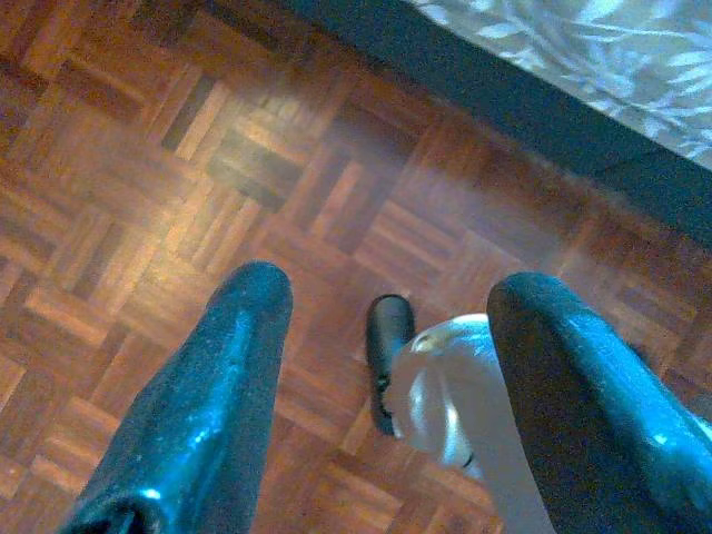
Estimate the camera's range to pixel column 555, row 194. 689 millimetres
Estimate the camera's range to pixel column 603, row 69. 423 millimetres
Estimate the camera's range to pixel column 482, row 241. 689 millimetres
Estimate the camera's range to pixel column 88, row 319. 668 millimetres
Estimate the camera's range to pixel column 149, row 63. 662 millimetres
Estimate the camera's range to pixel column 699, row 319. 710 millimetres
